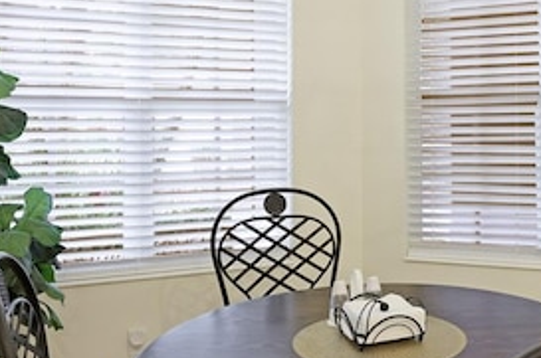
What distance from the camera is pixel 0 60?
10.1 feet

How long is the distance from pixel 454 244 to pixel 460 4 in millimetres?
1203

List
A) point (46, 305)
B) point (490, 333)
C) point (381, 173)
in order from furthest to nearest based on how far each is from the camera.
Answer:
point (381, 173) → point (46, 305) → point (490, 333)

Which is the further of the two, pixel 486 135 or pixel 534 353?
pixel 486 135

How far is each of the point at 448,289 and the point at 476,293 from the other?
107 millimetres

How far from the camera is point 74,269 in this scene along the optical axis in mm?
3207

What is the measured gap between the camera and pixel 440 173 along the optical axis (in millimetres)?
3345

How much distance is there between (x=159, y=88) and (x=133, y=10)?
0.37 metres

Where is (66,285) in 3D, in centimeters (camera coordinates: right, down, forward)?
(-87, 46, 319)

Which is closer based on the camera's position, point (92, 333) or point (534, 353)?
point (534, 353)

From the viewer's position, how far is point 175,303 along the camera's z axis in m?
3.34

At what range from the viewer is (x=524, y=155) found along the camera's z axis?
3099 millimetres

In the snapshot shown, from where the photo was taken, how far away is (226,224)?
3.44 metres

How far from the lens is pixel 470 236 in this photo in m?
3.27

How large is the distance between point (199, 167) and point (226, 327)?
1.44 metres

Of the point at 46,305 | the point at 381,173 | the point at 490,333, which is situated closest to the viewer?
the point at 490,333

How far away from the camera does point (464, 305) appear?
2108 millimetres

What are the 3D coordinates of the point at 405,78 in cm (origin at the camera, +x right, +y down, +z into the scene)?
(70, -52, 341)

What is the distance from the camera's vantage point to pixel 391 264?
137 inches

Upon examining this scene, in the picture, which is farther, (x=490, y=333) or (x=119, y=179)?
(x=119, y=179)

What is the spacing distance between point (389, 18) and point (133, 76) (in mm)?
1295

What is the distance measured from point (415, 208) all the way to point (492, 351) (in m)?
1.76

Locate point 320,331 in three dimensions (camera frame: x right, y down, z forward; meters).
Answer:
(0.15, 0.43, 1.93)
